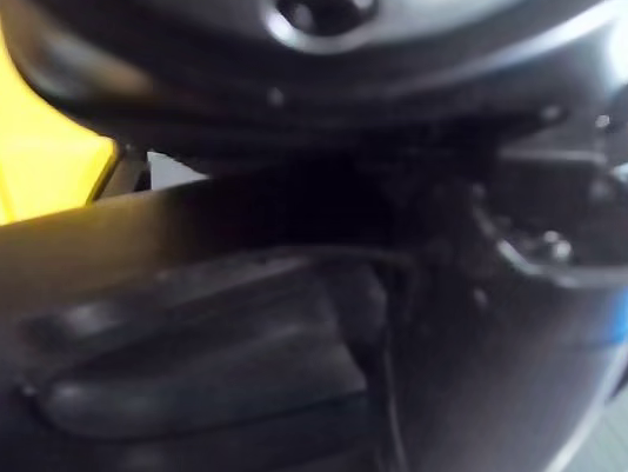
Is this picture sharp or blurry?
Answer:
Rather blurry.
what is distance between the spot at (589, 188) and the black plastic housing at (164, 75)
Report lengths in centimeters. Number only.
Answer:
5.8
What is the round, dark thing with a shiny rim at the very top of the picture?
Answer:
It looks like a round recess with a shiny rim, possibly holding a screw, set into a dark, glossy part.
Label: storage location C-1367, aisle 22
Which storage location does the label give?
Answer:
C-1367
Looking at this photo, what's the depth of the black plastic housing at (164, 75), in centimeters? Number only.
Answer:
5.0
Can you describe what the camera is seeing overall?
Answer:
Dark, smooth, glossy parts fill most of this close-up view, with a rounded piece across the top and more curved surfaces below. A bright yellow patch shows at the left edge, and there is a small touch of blue at the right edge.
